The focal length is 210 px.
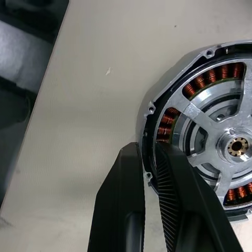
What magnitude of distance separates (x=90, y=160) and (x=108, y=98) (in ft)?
0.127

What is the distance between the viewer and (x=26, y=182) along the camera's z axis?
0.402ft

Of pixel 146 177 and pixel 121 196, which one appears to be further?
pixel 146 177

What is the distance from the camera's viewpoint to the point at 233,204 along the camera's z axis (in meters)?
0.122

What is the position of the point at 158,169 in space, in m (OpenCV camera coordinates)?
(0.014, 0.019, 0.090)

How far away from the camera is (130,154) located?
8.1 cm

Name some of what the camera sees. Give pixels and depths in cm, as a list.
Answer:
- spoked rotor (234, 146): 10.8 cm

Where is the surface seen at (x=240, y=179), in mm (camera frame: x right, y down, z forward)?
(63, 30, 115)

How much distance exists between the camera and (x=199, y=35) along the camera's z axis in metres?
0.123

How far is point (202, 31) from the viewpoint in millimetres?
123

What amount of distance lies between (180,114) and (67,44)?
70 mm

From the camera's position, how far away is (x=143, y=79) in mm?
119

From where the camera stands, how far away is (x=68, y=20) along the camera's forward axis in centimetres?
10.4

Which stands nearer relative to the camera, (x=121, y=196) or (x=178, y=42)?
(x=121, y=196)

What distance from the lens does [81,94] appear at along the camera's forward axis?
0.113 metres

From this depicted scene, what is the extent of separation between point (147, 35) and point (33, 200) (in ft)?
0.389

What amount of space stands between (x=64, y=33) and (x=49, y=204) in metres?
0.101
